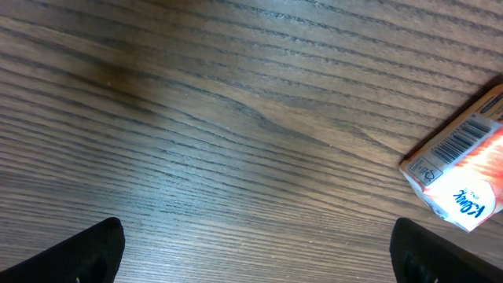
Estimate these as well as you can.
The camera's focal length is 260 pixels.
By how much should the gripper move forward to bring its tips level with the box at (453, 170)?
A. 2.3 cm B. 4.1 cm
B
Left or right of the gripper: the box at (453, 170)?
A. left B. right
B
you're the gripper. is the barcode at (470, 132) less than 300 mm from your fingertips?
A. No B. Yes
B
